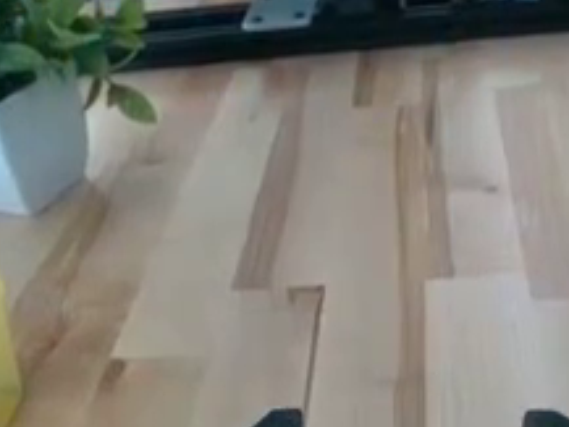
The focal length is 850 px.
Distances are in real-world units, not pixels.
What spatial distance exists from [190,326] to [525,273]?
0.477 feet

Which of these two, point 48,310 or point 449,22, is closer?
point 48,310

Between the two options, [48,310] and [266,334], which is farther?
[48,310]

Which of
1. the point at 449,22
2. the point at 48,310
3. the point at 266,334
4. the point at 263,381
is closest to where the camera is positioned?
the point at 263,381

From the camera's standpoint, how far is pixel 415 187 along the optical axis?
0.434m

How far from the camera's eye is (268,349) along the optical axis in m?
0.341

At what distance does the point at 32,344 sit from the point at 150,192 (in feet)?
0.419

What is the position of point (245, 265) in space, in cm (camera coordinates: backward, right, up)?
(-39.6, -1.8, -2.5)

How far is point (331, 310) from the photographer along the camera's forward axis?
35.7 cm

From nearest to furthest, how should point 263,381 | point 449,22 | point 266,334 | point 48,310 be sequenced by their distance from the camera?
1. point 263,381
2. point 266,334
3. point 48,310
4. point 449,22

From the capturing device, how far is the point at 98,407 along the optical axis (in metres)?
0.327

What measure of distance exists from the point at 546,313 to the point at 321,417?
0.338 ft

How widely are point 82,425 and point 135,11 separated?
24.1 cm

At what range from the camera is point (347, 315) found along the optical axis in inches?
13.85

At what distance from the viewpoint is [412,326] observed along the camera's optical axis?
34.0 cm

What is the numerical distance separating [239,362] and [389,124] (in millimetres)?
213

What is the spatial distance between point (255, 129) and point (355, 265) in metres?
0.163

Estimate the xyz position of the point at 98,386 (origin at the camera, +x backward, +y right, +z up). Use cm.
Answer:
(-33.8, -7.4, -6.9)

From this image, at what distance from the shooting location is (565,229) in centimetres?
38.1

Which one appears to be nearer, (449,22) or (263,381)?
(263,381)

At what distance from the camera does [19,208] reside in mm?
468

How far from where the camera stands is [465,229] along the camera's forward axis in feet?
1.291

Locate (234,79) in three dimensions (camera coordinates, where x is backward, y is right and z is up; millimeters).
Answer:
(-588, -32, 89)
